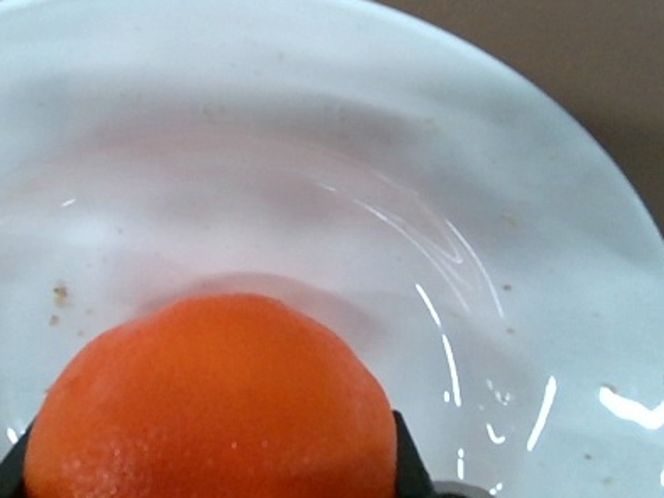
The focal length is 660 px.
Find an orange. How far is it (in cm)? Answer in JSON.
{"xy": [213, 426], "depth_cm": 11.2}
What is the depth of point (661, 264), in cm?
14.8
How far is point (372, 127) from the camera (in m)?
0.143
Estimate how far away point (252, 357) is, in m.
0.122
